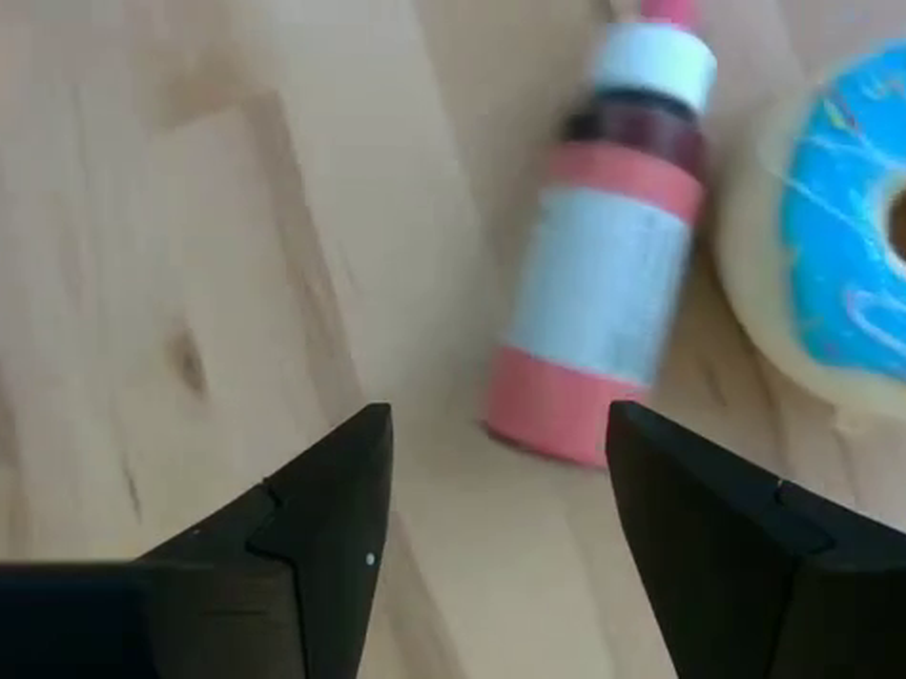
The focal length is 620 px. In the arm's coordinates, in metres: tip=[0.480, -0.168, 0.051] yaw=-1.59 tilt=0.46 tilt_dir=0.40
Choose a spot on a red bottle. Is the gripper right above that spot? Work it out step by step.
Red bottle: pixel (594, 311)
Going straight down, the gripper lands at: (523, 429)
Offset right in the picture ≈ 0.015 m
Offset up in the picture ≈ 0.025 m
Picture right, in the arm's axes = (cos(yaw), sin(yaw)) = (cos(-1.59), sin(-1.59)) = (-0.019, -1.000)
Picture up, in the arm's axes = (-sin(yaw), cos(yaw)) = (1.000, -0.019)
Move = offset right * picture right + offset up * picture up = 0.015 * (-0.019, -1.000) + 0.025 * (1.000, -0.019) = (0.025, -0.015) m
Target = tip + move = (0.480, -0.168) + (0.025, -0.015) = (0.505, -0.183) m
Distance to move = sqrt(0.025^2 + (-0.015)^2) = 0.029 m
Lined up (within 0.02 m)? 0.029 >= 0.02, so no
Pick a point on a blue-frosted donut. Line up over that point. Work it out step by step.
Blue-frosted donut: pixel (887, 241)
Going straight down, the gripper lands at: (523, 429)
Offset right in the picture ≈ 0.074 m
Offset up in the picture ≈ 0.039 m
Picture right, in the arm's axes = (cos(yaw), sin(yaw)) = (cos(-1.59), sin(-1.59)) = (-0.019, -1.000)
Picture up, in the arm's axes = (-sin(yaw), cos(yaw)) = (1.000, -0.019)
Move = offset right * picture right + offset up * picture up = 0.074 * (-0.019, -1.000) + 0.039 * (1.000, -0.019) = (0.038, -0.075) m
Target = tip + move = (0.480, -0.168) + (0.038, -0.075) = (0.518, -0.243) m
Distance to move = sqrt(0.038^2 + (-0.075)^2) = 0.084 m
Already lined up (within 0.02 m)? 0.084 >= 0.02, so no
